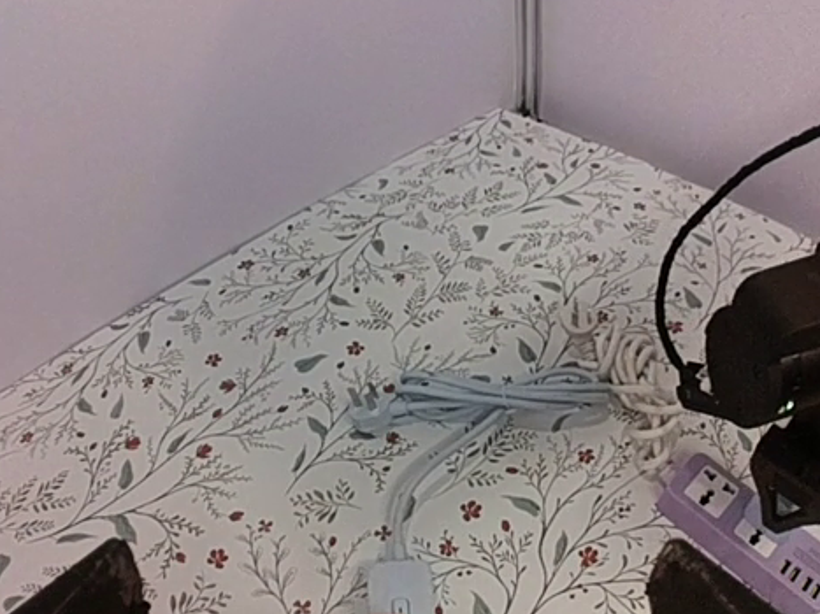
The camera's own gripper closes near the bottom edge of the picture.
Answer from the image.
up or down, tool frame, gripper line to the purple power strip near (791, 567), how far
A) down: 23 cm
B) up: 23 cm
A) down: 23 cm
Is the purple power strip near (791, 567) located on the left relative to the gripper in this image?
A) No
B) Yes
A) No
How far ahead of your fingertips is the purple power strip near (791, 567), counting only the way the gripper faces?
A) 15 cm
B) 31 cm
A) 15 cm
